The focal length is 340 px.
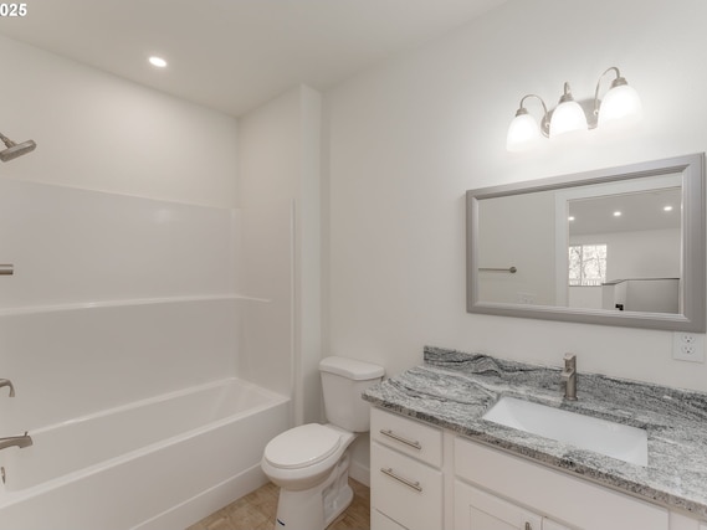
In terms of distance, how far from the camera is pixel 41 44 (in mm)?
2069

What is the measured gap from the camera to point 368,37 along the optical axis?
192cm

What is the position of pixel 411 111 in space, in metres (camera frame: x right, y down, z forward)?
(0.35, -0.90, 1.99)

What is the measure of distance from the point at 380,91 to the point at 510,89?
0.82m

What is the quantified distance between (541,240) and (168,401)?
8.67 ft

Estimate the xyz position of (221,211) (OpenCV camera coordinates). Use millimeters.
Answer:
(-1089, -446, 2930)

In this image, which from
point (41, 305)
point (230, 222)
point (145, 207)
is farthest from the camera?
point (230, 222)

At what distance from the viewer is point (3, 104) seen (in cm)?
200

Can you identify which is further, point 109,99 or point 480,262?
point 109,99

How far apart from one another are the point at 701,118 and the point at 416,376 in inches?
60.4

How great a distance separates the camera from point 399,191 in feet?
6.73

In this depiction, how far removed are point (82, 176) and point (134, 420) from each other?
1631 millimetres

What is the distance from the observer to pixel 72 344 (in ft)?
7.23

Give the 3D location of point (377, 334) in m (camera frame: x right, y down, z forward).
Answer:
(0.16, 0.44, 2.18)

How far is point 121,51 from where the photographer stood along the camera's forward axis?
83.3 inches

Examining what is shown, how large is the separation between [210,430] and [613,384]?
2082 millimetres

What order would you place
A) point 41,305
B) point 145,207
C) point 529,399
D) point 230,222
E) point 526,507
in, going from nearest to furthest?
1. point 526,507
2. point 529,399
3. point 41,305
4. point 145,207
5. point 230,222

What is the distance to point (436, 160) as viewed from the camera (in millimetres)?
1876

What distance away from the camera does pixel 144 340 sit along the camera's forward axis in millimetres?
2495

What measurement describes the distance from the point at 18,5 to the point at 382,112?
1890 millimetres

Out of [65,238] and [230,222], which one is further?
[230,222]

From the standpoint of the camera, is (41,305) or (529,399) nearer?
(529,399)

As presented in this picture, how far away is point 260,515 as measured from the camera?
2021mm
